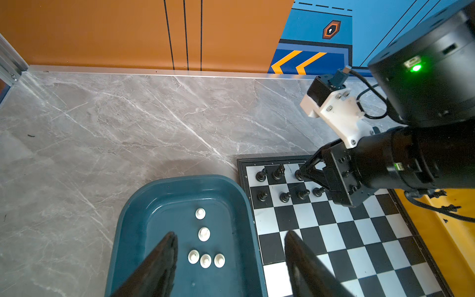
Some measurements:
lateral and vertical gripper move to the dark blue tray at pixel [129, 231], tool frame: left: 13 centimetres, down: 10 centimetres
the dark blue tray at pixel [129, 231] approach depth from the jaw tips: 8 centimetres
